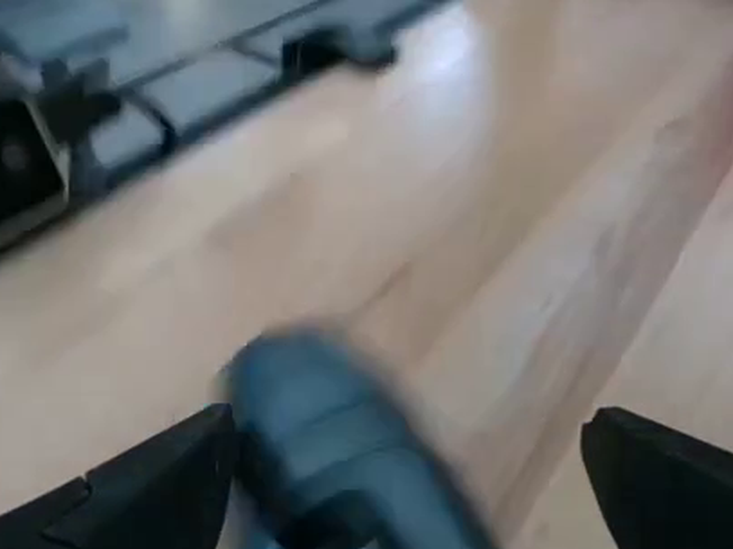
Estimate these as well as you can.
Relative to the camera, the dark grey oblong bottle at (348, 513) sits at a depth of 95 millimeters.
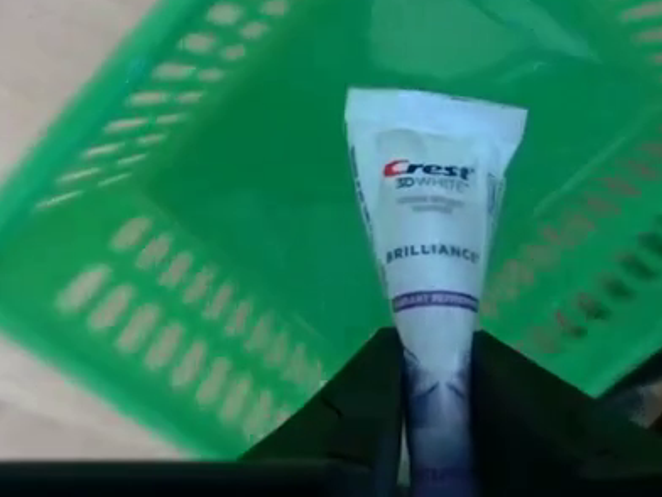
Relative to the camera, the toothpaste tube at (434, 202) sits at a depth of 96 millimeters.
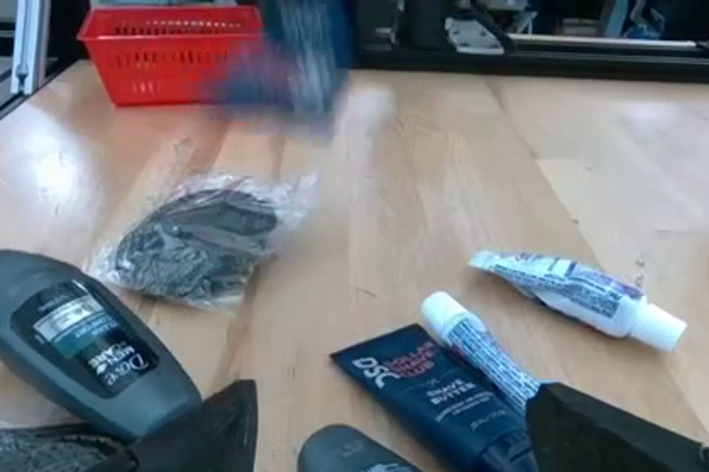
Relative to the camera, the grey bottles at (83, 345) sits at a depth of 192 millimeters.
